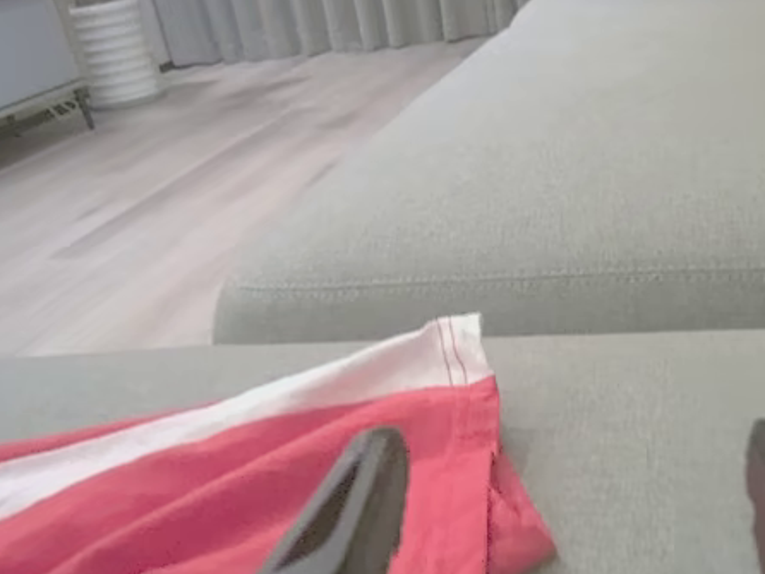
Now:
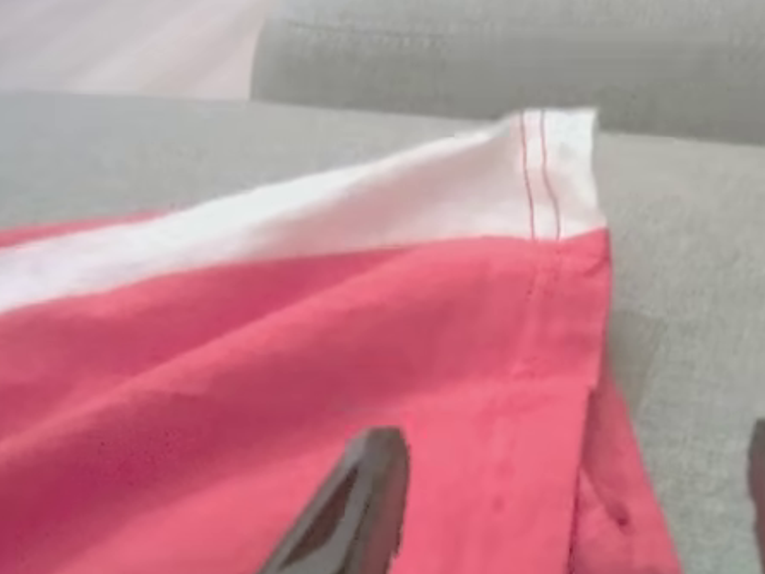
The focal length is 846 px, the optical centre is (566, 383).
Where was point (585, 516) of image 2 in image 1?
[494, 507]
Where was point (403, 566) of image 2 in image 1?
[400, 541]
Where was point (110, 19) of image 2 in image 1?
[45, 305]
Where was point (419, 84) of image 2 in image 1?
[351, 323]
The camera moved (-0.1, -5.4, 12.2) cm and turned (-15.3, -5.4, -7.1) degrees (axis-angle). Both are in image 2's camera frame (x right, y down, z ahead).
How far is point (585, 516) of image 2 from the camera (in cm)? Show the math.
In image 1: (494, 507)
Lens distortion: small
With the camera's turn undone = (494, 507) rotated by (15.3, 5.4, 7.1) degrees = (574, 275)
Parallax in y = 275 - 516 = -241 px
Pixels from centre = 275 - 383 = -108 px
Depth = (focal length · move down - pixels from centre · move ahead) / parallax = (846 · (-5.4) - (-108) · 12.2) / (-241) = (-4568.4 - (-1317.6)) / (-241) = -3250.8 / (-241) = 13.5 cm
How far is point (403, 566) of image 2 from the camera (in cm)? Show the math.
In image 1: (400, 541)
Lens distortion: small
With the camera's turn undone = (400, 541) rotated by (15.3, 5.4, 7.1) degrees = (479, 297)
Parallax in y = 297 - 566 = -269 px
Pixels from centre = 297 - 383 = -86 px
Depth = (focal length · move down - pixels from centre · move ahead) / parallax = (846 · (-5.4) - (-86) · 12.2) / (-269) = (-4568.4 - (-1049.2)) / (-269) = -3519.2 / (-269) = 13.1 cm
